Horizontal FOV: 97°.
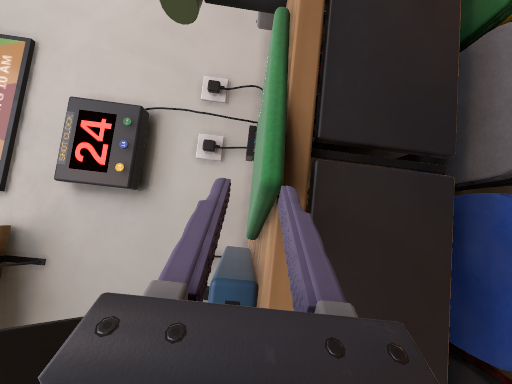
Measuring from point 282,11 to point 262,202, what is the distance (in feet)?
0.779

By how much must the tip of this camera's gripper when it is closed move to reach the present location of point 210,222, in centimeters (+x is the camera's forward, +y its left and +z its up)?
(-5.8, 2.1, -1.5)

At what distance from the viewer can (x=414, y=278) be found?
22.3cm

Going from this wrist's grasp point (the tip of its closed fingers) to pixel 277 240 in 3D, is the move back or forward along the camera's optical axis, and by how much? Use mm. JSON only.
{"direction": "forward", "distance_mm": 45}

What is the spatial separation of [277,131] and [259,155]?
47mm

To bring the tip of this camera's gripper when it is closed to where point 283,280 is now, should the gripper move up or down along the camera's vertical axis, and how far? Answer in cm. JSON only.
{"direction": "down", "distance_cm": 8.2}

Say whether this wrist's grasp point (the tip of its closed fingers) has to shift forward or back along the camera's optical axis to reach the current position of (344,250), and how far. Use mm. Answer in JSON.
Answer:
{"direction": "forward", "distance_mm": 53}

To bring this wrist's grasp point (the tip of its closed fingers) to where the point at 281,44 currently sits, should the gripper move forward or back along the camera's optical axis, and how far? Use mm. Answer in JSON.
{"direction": "forward", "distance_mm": 81}

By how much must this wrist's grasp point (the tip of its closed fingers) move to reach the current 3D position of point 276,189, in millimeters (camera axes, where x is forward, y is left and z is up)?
(19, -18, 2)

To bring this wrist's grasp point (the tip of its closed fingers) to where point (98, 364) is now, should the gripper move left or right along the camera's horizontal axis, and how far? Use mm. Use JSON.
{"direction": "left", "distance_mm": 30}

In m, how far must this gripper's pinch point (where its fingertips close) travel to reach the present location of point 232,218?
0.585

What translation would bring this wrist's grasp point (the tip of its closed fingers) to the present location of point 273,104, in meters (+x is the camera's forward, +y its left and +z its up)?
(0.046, -0.017, 0.083)

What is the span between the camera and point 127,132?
2.241 ft

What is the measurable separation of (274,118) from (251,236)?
0.655 feet

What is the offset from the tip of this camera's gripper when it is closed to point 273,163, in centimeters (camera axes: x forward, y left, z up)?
(1.9, -1.5, 2.4)

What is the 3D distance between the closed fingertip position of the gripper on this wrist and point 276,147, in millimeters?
50

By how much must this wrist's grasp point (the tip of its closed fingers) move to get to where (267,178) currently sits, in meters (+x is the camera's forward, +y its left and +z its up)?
(0.014, -0.010, 0.011)

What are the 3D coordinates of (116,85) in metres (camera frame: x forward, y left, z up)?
(0.753, 0.464, 0.354)

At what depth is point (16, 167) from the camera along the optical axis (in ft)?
2.336

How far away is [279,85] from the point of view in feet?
0.735
